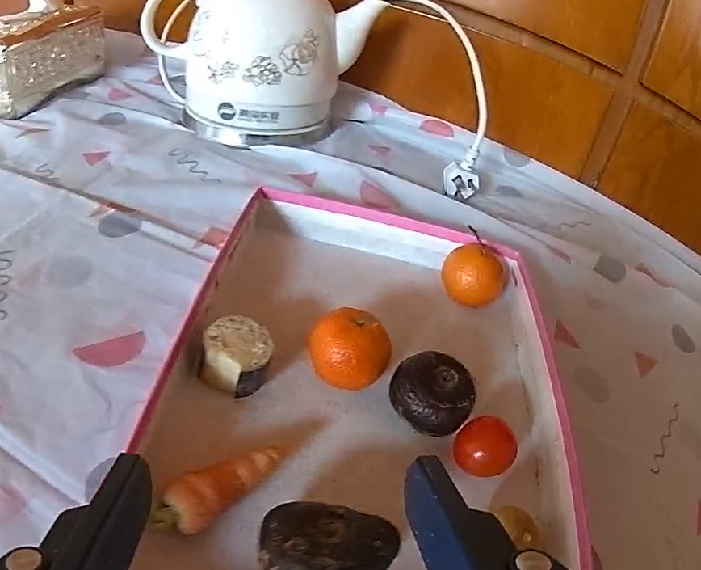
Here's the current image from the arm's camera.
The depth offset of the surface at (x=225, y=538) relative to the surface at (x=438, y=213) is -222 millimetres.
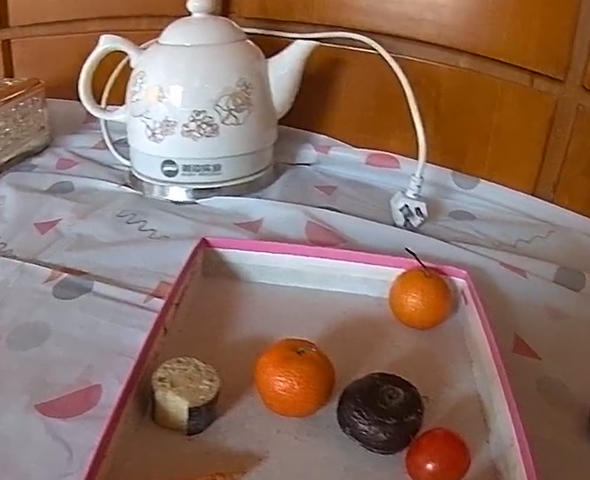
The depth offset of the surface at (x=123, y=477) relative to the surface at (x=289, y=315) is -124 millimetres.
